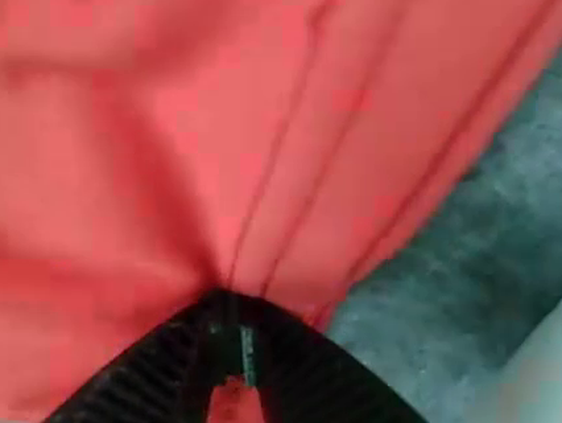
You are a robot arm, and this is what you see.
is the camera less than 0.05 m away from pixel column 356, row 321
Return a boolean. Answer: false
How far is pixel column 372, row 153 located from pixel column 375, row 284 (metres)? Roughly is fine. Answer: 0.03 m
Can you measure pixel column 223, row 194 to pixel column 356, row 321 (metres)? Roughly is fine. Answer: 0.04 m
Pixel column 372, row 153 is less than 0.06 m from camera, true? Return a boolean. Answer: false
